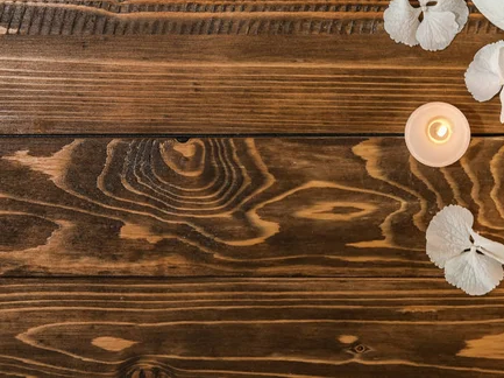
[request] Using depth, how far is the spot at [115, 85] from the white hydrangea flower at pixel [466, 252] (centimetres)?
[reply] Roughly 23.1 centimeters
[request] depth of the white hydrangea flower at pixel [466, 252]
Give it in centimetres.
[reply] Roughly 57.3 centimeters
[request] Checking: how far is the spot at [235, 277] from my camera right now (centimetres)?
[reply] Roughly 58.6 centimeters
